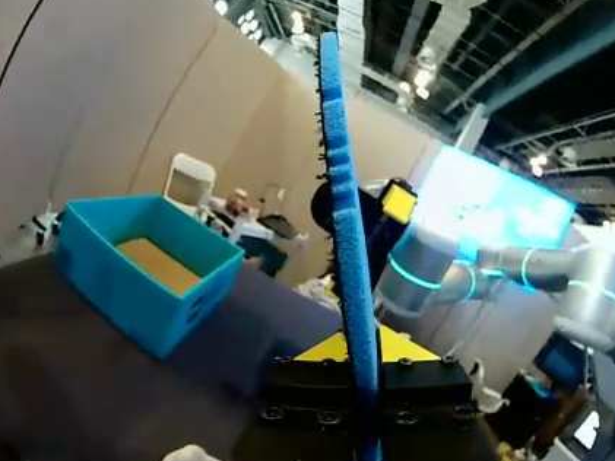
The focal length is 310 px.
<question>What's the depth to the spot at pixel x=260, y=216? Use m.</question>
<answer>2.117 m</answer>
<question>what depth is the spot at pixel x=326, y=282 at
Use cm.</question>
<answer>193.5 cm</answer>
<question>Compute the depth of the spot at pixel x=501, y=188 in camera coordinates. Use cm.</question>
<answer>170.8 cm</answer>
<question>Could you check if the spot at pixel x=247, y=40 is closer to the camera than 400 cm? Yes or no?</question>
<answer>Yes</answer>
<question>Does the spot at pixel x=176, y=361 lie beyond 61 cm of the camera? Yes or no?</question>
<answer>No</answer>
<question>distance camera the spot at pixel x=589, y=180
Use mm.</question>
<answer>4340 mm</answer>
